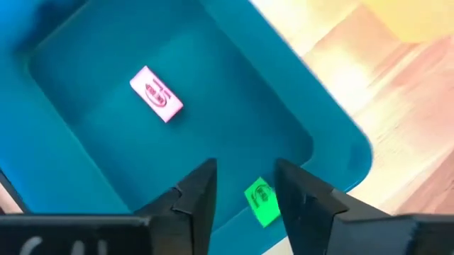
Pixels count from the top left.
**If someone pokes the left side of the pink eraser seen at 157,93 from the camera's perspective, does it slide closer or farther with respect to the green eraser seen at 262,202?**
closer

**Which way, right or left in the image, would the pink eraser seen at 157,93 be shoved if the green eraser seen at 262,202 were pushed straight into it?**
left

